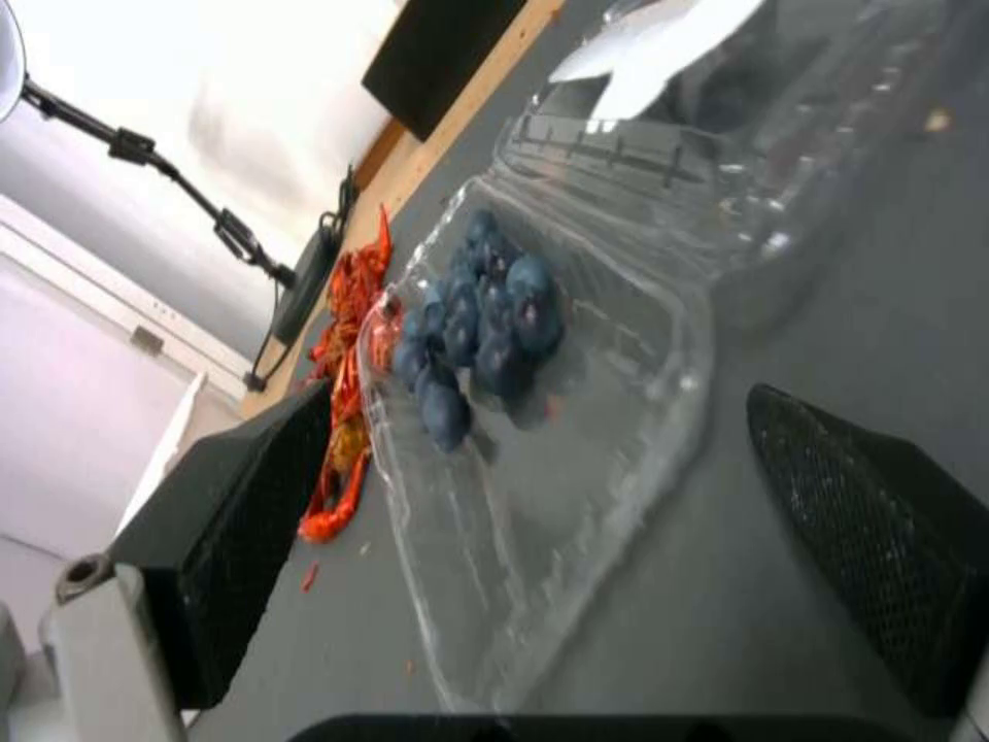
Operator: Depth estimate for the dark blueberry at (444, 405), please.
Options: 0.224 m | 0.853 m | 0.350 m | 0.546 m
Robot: 0.224 m
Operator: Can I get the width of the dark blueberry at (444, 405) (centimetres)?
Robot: 2.1 cm
